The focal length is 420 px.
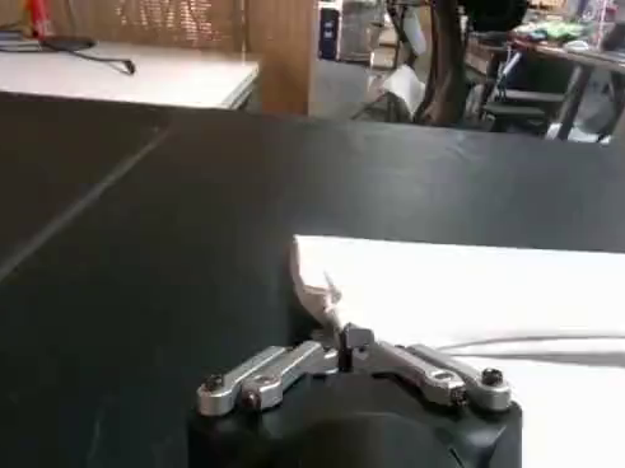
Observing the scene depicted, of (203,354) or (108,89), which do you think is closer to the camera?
(203,354)

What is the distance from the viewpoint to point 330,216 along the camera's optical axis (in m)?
0.361

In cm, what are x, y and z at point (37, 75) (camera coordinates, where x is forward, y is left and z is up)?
(79.8, 51.9, 29.9)

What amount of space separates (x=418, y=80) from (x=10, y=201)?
136.15 inches

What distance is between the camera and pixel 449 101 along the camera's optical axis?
1578 mm

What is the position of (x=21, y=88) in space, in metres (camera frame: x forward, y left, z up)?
(0.713, 0.491, 0.246)

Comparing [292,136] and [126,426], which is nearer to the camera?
[126,426]

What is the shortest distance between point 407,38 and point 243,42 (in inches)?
106.75

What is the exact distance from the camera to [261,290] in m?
0.273

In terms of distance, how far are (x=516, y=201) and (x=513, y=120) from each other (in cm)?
130.6

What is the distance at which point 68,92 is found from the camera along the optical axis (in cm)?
70.1

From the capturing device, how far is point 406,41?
3.512 metres

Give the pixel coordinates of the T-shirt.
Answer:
[527, 293]

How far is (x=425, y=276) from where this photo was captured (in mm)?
272

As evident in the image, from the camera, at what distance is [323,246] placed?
0.299m

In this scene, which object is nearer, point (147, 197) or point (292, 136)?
point (147, 197)

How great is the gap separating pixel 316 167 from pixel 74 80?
0.582m

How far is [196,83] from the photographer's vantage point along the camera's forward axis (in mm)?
805
